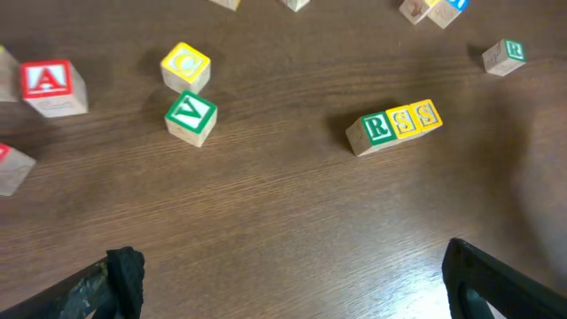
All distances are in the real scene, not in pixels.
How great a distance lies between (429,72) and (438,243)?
0.21m

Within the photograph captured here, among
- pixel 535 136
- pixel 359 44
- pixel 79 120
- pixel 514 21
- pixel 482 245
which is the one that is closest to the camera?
pixel 79 120

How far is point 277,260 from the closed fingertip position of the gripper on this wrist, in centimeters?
15.5

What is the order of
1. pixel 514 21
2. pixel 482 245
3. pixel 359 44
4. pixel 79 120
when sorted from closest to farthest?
pixel 79 120 < pixel 482 245 < pixel 359 44 < pixel 514 21

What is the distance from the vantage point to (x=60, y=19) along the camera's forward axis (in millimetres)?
256

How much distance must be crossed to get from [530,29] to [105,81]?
1.928 ft

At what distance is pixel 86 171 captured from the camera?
0.734 feet

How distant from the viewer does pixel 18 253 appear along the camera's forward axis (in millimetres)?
197

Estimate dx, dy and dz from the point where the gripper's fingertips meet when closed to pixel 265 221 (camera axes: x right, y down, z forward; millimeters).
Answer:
(-15, 20, 153)

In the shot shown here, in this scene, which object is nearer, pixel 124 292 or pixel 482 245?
pixel 124 292

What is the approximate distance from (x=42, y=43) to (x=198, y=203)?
0.636 feet

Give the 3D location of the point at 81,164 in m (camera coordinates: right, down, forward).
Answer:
(-0.159, 0.003, 0.224)

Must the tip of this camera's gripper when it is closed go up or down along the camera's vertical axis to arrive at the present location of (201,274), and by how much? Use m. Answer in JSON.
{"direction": "down", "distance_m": 0.055}

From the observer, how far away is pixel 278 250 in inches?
9.62

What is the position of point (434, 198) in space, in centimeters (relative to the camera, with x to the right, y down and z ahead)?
(15.9, 4.0, 30.1)

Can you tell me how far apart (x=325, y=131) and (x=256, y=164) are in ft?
0.26

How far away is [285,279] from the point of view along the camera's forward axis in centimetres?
23.8

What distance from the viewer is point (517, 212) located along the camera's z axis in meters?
0.33

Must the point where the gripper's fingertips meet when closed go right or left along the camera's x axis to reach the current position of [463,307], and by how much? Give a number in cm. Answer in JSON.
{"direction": "right", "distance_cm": 5.2}

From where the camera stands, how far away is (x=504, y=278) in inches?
2.60

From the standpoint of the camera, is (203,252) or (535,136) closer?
(203,252)

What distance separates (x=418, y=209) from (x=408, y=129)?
0.08 m

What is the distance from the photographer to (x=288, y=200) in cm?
25.9

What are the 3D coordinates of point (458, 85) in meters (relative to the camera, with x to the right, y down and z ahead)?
(0.222, -0.095, 0.363)

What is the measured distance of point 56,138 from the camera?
0.23m

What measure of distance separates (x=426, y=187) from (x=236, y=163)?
200 mm

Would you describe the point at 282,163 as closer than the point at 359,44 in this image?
Yes
